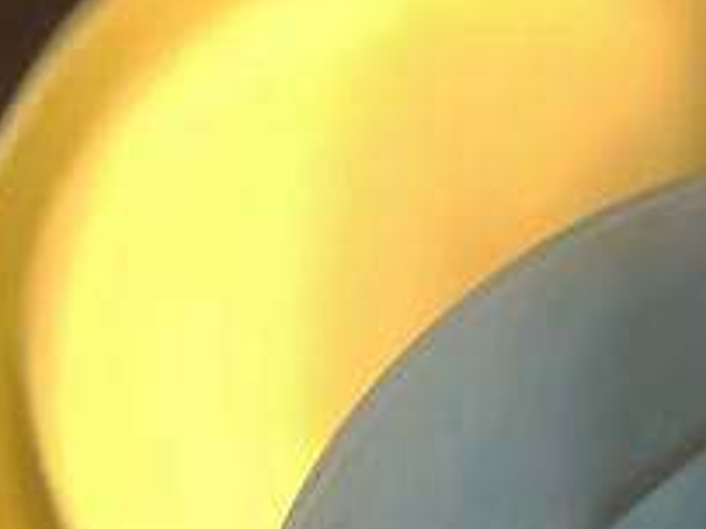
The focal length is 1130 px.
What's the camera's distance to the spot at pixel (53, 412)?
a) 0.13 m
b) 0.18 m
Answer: b) 0.18 m
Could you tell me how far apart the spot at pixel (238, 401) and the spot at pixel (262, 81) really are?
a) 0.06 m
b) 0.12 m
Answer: a) 0.06 m
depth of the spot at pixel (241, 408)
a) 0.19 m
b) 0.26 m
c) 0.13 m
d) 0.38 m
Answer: a) 0.19 m
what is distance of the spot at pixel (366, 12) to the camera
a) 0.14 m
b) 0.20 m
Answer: b) 0.20 m
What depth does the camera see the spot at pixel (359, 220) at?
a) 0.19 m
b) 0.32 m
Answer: a) 0.19 m
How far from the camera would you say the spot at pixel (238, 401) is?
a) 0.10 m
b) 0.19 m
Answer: b) 0.19 m
